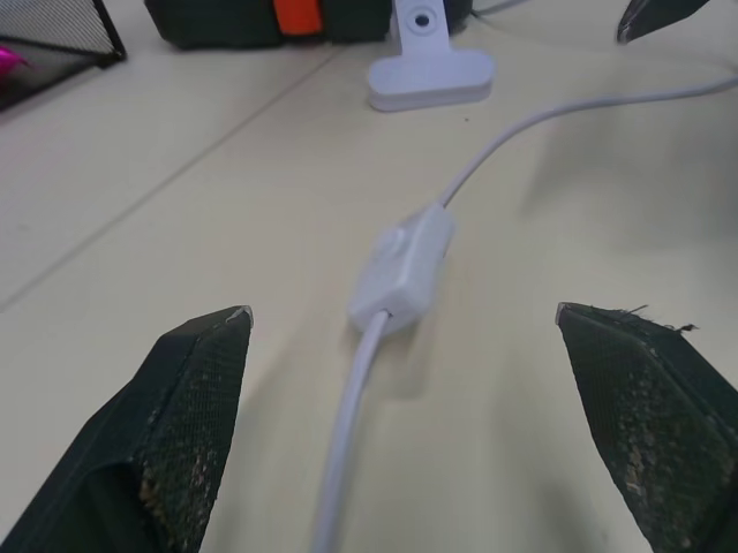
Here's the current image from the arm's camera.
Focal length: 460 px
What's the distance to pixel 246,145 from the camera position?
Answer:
250 mm.
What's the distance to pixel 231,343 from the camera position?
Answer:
89 mm.
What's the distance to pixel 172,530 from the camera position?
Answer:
63 mm.
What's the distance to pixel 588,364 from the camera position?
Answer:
89 mm.
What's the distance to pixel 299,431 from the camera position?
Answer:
132 mm.
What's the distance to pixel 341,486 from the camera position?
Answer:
120 mm.
